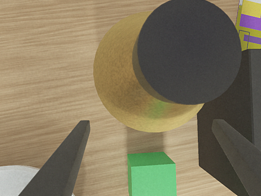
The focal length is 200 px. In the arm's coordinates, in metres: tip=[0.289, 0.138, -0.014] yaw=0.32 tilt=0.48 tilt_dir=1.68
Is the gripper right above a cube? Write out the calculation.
Cube: at (151, 174)
Where the gripper would land: (147, 122)
Error right in the image ≈ 0.013 m
Error up in the image ≈ -0.050 m
Image right, in the arm's axes = (cos(yaw), sin(yaw)) = (cos(0.32), sin(0.32)) = (0.949, 0.315)
Image up, in the arm's axes = (-sin(yaw), cos(yaw)) = (-0.315, 0.949)
Move = error right * image right + error up * image up = 0.013 * (0.949, 0.315) + (-0.050) * (-0.315, 0.949) = (0.028, -0.043) m
Goal = tip + move = (0.289, 0.138) + (0.028, -0.043) = (0.317, 0.095) m
Distance to move = sqrt(0.028^2 + (-0.043)^2) = 0.051 m
Lined up (within 0.02 m)? 0.051 >= 0.02, so no
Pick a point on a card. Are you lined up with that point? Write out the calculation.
Card: at (253, 18)
Where the gripper would land: (147, 122)
Error right in the image ≈ 0.133 m
Error up in the image ≈ 0.097 m
Image right, in the arm's axes = (cos(yaw), sin(yaw)) = (cos(0.32), sin(0.32)) = (0.949, 0.315)
Image up, in the arm's axes = (-sin(yaw), cos(yaw)) = (-0.315, 0.949)
Move = error right * image right + error up * image up = 0.133 * (0.949, 0.315) + 0.097 * (-0.315, 0.949) = (0.096, 0.134) m
Goal = tip + move = (0.289, 0.138) + (0.096, 0.134) = (0.385, 0.272) m
Distance to move = sqrt(0.096^2 + 0.134^2) = 0.165 m
Lined up (within 0.02 m)? 0.165 >= 0.02, so no
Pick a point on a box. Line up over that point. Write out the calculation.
Box: at (239, 114)
Where the gripper would land: (147, 122)
Error right in the image ≈ 0.068 m
Error up in the image ≈ 0.002 m
Image right, in the arm's axes = (cos(yaw), sin(yaw)) = (cos(0.32), sin(0.32)) = (0.949, 0.315)
Image up, in the arm's axes = (-sin(yaw), cos(yaw)) = (-0.315, 0.949)
Move = error right * image right + error up * image up = 0.068 * (0.949, 0.315) + 0.002 * (-0.315, 0.949) = (0.064, 0.023) m
Goal = tip + move = (0.289, 0.138) + (0.064, 0.023) = (0.353, 0.161) m
Distance to move = sqrt(0.064^2 + 0.023^2) = 0.068 m
Lined up already (within 0.02 m)? 0.068 >= 0.02, so no
